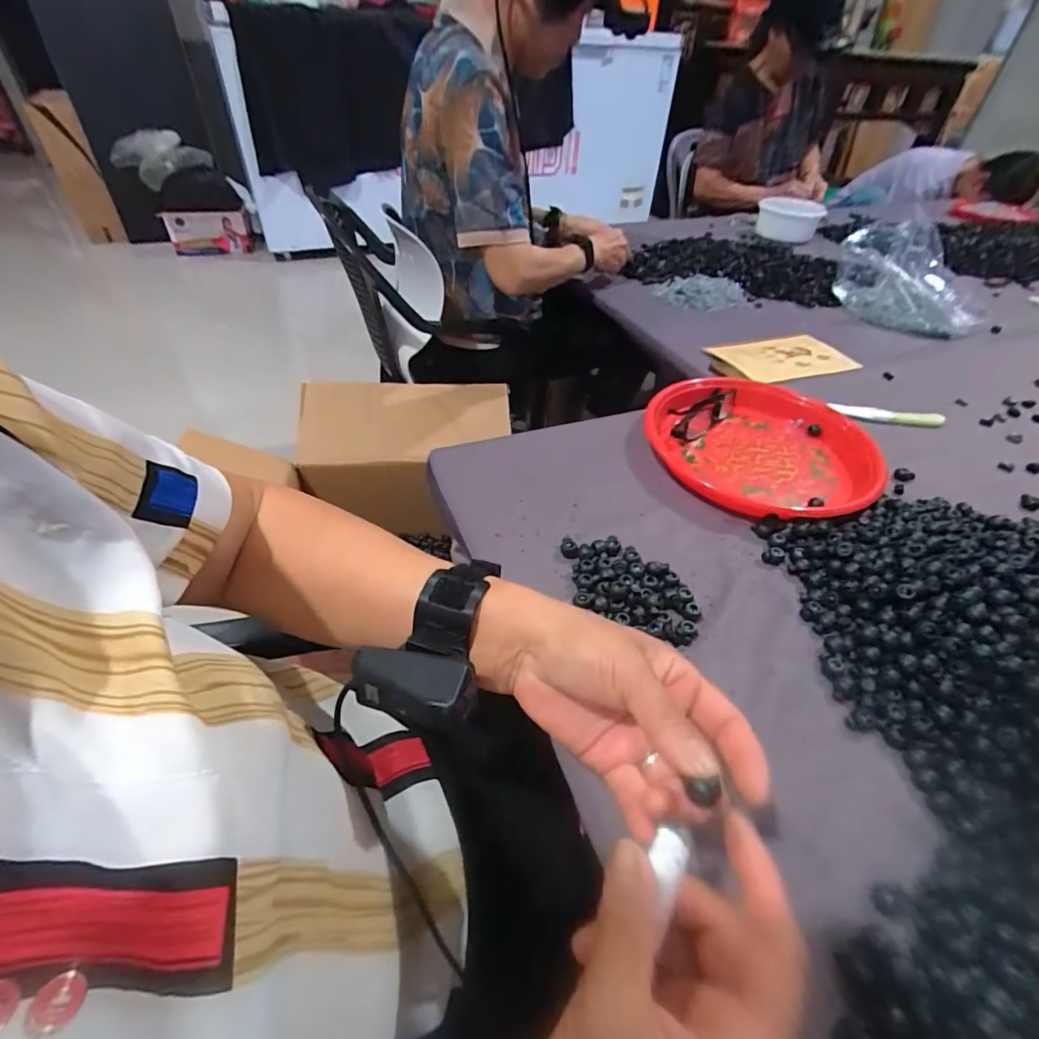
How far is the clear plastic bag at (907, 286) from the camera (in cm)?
95.8
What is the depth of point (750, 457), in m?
0.575
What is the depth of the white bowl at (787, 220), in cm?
140.3
